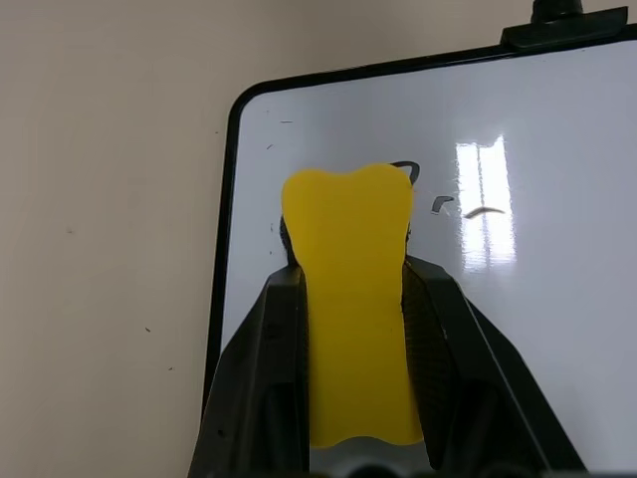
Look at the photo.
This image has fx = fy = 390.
How far is the spot at (324, 434) from the eraser located at (349, 300)? 2.8 cm
Does the eraser located at (349, 300) fall at a range of less than 20 cm from the camera? True or false? True
The spot at (586, 23) is how far from the camera? 11.1 cm
How far off is the spot at (510, 274) from whoever took this picture? 10.3 cm
Has the spot at (324, 434) got more than 6.3 cm of space between it and the camera? True or false? True
